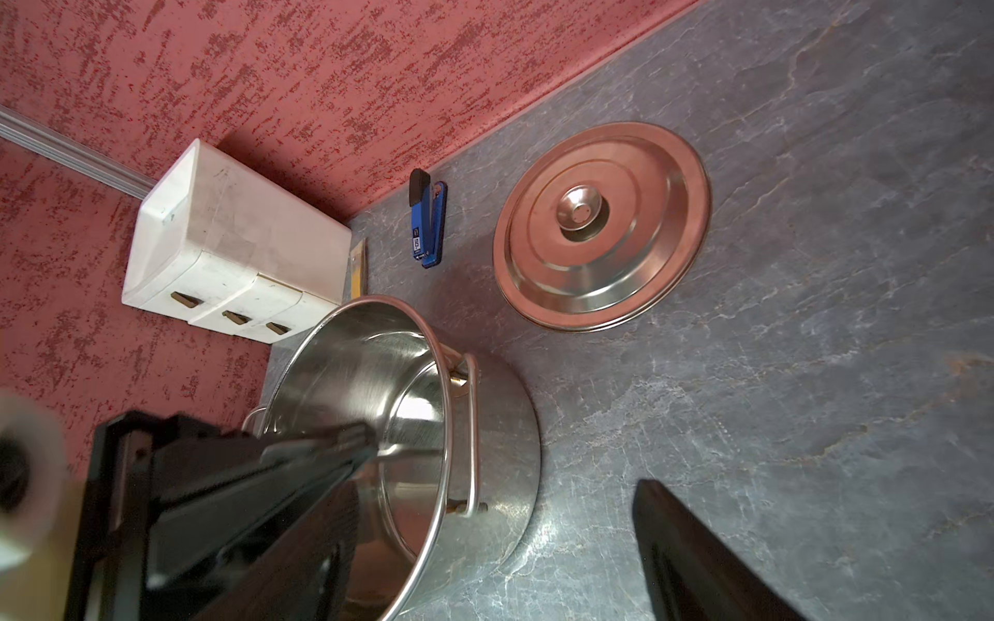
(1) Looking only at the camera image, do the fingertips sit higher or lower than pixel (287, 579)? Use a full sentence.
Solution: The fingertips are higher in the camera image.
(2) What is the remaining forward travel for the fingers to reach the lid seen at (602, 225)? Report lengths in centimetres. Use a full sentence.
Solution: Ignoring sideways offset, the lid seen at (602, 225) is ahead of the fingertips along the gripper's pointing direction by 33.2 cm.
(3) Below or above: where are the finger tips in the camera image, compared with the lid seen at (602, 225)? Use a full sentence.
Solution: In the camera image, the finger tips are below the lid seen at (602, 225).
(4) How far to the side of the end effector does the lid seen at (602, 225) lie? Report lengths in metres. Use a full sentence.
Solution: Measured sideways from the fingers, the position of the lid seen at (602, 225) is 0.124 m right.
